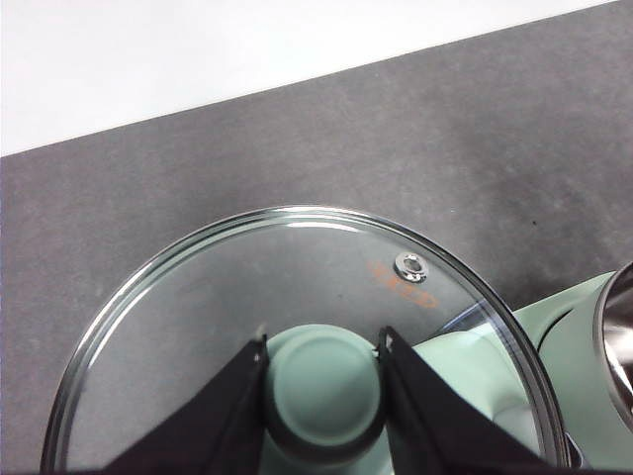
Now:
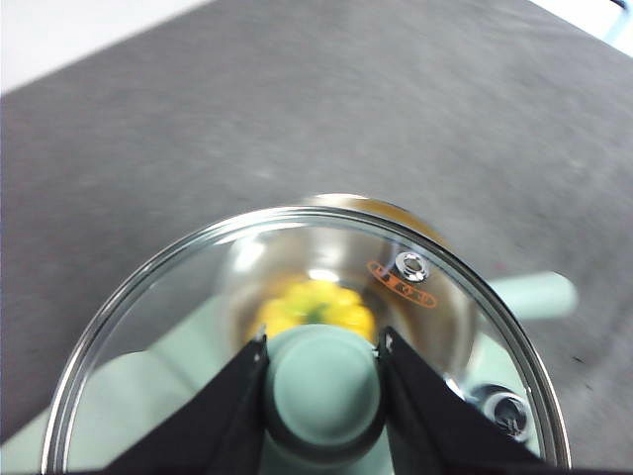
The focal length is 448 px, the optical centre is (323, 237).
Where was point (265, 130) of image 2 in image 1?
[564, 162]
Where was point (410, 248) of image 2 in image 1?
moved
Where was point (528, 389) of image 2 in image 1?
moved
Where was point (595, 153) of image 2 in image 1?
out of view
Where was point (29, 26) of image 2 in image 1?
[384, 20]
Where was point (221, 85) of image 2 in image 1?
[526, 109]
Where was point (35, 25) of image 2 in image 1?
[389, 20]
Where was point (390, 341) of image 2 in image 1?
on the gripper
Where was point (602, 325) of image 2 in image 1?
out of view
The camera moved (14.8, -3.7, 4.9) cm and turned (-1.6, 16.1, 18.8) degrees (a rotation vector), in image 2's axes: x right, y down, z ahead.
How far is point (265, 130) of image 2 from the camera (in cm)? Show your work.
Match in image 1: (564, 162)
Lens distortion: small
With the camera's turn undone = (564, 162) rotated by (1.6, -16.1, -18.8) degrees = (388, 109)
Parallax in x = 388 - 265 = 123 px
Pixels from centre = 388 - 323 = 65 px
Depth = (focal length * move right - pixels from centre * move ahead) / parallax = (448 * 14.8 - 65 * 4.9) / 123 = (6630.4 - 318.5) / 123 = 6311.9 / 123 = 51.3 cm
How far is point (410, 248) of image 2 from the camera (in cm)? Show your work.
Match in image 1: it moved, so can't triangulate
Depth ≈ 17.0 cm
